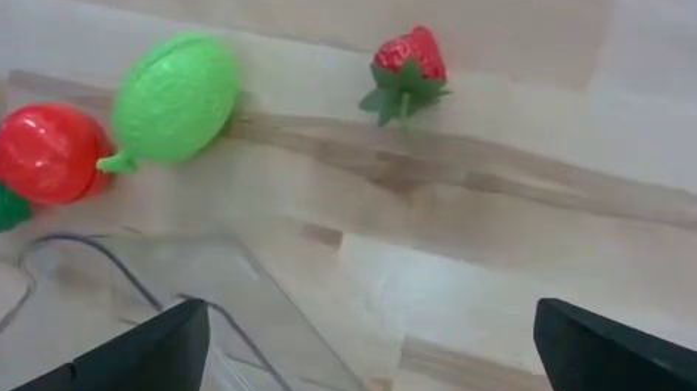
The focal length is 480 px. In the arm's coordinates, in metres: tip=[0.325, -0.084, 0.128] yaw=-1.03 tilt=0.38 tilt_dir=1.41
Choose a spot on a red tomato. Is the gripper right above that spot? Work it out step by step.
Red tomato: at (49, 148)
Spot straight below the gripper: (441, 245)
Offset right in the image: about -0.190 m
Offset up in the image: about 0.047 m
Image right, in the arm's axes = (cos(yaw), sin(yaw)) = (cos(-1.03), sin(-1.03)) = (0.515, -0.857)
Image up, in the arm's axes = (-sin(yaw), cos(yaw)) = (0.857, 0.515)
Move = offset right * image right + offset up * image up = -0.190 * (0.515, -0.857) + 0.047 * (0.857, 0.515) = (-0.058, 0.187) m
Target = tip + move = (0.325, -0.084) + (-0.058, 0.187) = (0.267, 0.103) m
Distance to move = sqrt((-0.058)^2 + 0.187^2) = 0.196 m
Lined up (within 0.02 m)? 0.196 >= 0.02, so no
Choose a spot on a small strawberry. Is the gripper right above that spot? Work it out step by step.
Small strawberry: at (409, 71)
Spot straight below the gripper: (441, 245)
Offset right in the image: about -0.012 m
Offset up in the image: about 0.077 m
Image right, in the arm's axes = (cos(yaw), sin(yaw)) = (cos(-1.03), sin(-1.03)) = (0.515, -0.857)
Image up, in the arm's axes = (-sin(yaw), cos(yaw)) = (0.857, 0.515)
Move = offset right * image right + offset up * image up = -0.012 * (0.515, -0.857) + 0.077 * (0.857, 0.515) = (0.060, 0.050) m
Target = tip + move = (0.325, -0.084) + (0.060, 0.050) = (0.385, -0.034) m
Distance to move = sqrt(0.060^2 + 0.050^2) = 0.078 m
Lined up (within 0.02 m)? 0.078 >= 0.02, so no
